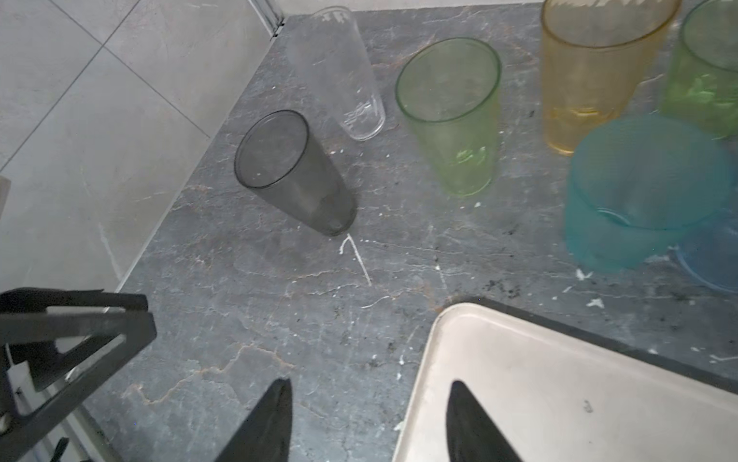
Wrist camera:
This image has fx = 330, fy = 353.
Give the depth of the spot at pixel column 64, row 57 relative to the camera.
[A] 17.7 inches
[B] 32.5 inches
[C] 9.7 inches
[A]
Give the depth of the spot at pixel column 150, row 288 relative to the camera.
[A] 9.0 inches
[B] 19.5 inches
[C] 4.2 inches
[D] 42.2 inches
[B]
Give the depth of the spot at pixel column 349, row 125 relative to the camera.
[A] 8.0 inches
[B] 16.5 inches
[B]
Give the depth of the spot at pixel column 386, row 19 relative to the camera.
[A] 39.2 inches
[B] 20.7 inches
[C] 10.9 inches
[B]
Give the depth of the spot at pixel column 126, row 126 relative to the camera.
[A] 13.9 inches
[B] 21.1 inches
[B]
